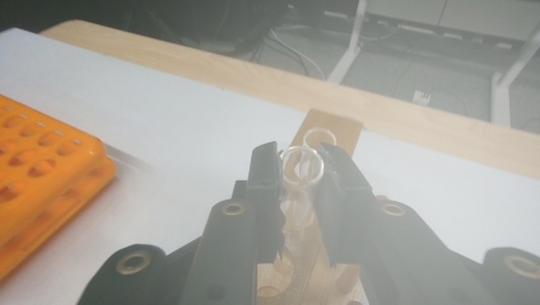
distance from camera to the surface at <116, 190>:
24 cm.
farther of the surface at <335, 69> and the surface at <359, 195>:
The surface at <335, 69>.
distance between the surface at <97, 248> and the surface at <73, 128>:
10 cm.
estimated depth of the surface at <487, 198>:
23 cm.
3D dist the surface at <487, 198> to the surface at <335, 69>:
133 cm.
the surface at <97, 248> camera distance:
21 cm.
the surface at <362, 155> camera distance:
27 cm.
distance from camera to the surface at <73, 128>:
22 cm.
